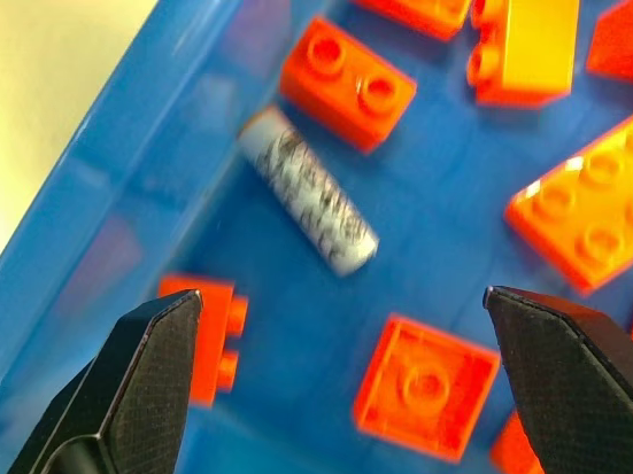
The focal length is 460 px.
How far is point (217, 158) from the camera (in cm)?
12.4
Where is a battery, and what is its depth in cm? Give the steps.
Position in the image: (308, 189)
Edge pixels: (250, 119), (364, 264)
Size in the image = sqrt((364 - 250)^2 + (264 - 119)^2) = 184 px
Real size ≈ 5.0 cm
Distance from the camera = focal length * real size / size in the image = 460 * 5.0 / 184 = 12.5 cm
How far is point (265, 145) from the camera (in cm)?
12.0
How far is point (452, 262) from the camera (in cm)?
13.3
